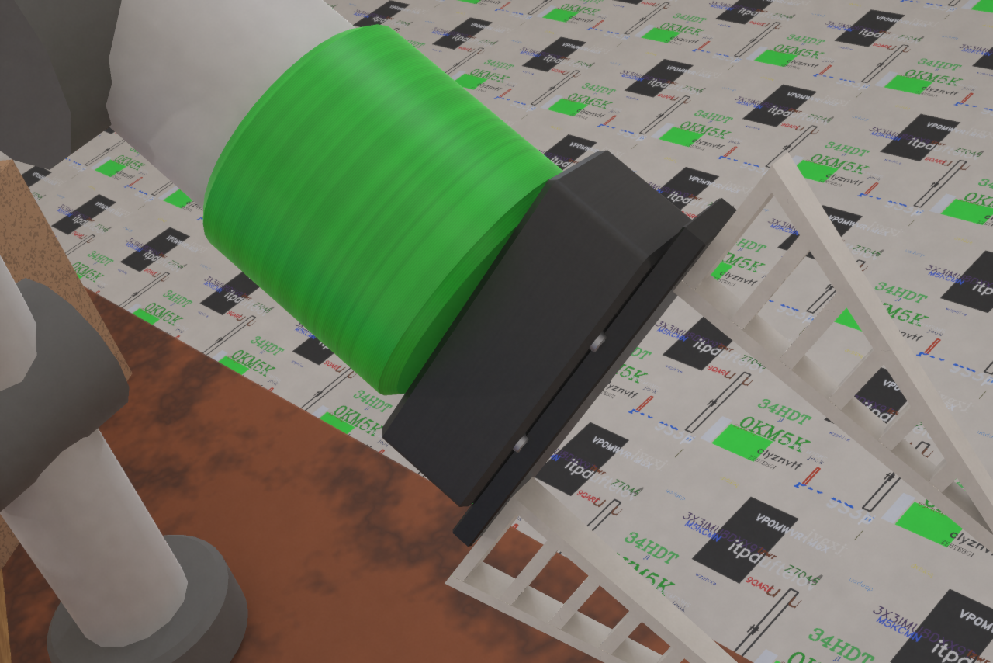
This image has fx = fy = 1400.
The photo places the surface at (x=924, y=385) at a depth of 282 mm.
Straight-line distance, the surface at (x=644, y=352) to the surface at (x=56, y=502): 1220 mm.
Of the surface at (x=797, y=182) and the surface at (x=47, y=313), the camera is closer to the surface at (x=797, y=182).
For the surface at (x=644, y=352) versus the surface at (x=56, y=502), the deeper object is the surface at (x=644, y=352).
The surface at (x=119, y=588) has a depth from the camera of 663 mm.
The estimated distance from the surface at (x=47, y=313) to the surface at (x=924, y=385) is 430 mm.
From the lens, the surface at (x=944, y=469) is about 282 mm away.
